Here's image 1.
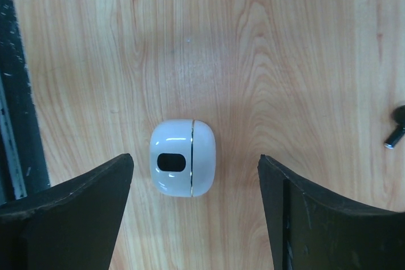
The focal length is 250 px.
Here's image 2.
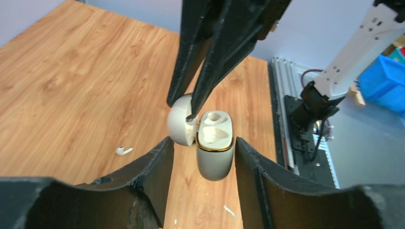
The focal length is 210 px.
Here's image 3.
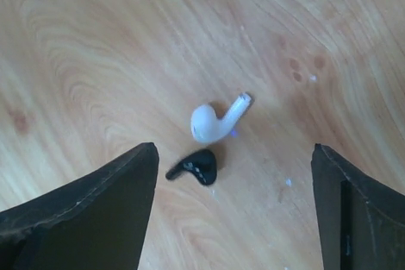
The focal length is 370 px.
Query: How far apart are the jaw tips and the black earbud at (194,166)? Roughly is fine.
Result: 0.04 m
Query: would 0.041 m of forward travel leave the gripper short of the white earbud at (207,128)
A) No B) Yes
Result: A
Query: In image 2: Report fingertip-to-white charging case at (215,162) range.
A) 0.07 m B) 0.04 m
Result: B
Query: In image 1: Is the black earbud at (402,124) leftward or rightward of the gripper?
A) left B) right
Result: B
